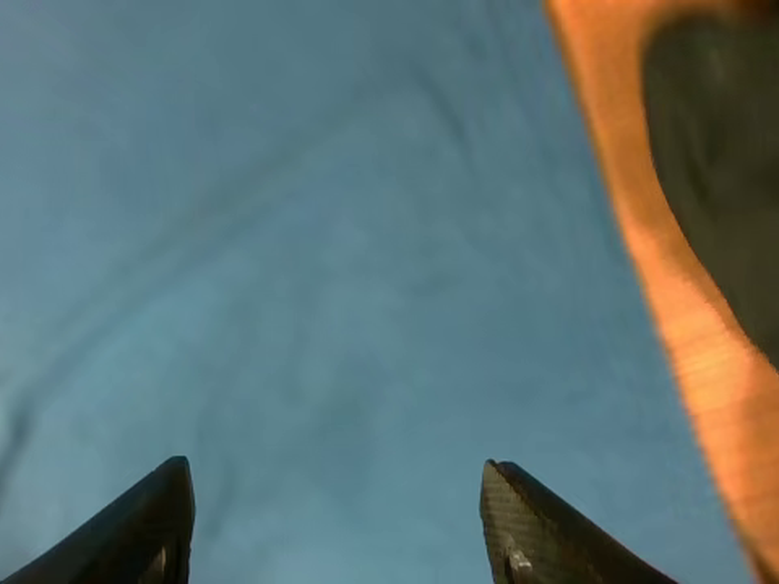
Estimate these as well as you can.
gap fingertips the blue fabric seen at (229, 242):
0.207m
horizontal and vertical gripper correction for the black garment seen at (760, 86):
right 0.138m, up 0.061m
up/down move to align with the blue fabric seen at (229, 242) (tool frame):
down 0.023m
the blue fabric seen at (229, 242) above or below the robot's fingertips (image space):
above
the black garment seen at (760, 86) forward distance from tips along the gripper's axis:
0.118m
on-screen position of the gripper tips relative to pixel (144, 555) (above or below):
above
